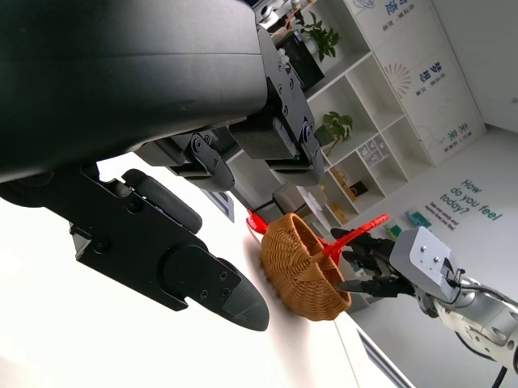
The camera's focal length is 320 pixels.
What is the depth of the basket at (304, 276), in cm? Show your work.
True span ≈ 18.0 cm
Edges: (270, 224), (333, 319)
Span in pixels = √((333 - 270)² + (319 - 224)²) = 114 px
Distance = focal length · true span / span in pixels = 320 · 18.0 / 114 = 50.5 cm
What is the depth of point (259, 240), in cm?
63.4
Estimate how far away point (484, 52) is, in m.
2.997
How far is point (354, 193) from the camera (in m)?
4.219
